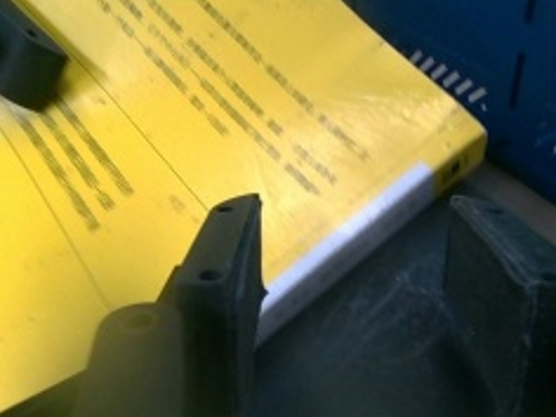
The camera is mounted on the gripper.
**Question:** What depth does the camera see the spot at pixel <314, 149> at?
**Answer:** 14.9 cm from the camera.

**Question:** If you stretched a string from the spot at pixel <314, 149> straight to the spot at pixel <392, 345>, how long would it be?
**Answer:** It comes to 6.4 cm.

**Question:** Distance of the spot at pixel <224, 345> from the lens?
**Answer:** Approximately 7.5 cm.

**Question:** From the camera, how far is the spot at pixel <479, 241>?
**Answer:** The depth is 8.4 cm.

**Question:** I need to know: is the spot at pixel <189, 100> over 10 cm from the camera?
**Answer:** Yes.

